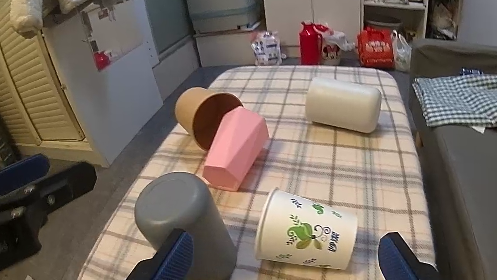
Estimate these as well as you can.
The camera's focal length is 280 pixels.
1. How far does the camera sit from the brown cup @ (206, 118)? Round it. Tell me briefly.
Depth: 38 centimetres.
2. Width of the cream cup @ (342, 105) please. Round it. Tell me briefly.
Approximately 7 centimetres.
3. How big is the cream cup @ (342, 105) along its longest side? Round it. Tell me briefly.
Roughly 11 centimetres.
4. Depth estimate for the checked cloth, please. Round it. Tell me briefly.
Close to 74 centimetres.
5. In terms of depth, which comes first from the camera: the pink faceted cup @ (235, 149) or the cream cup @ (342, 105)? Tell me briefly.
Looks like the pink faceted cup.
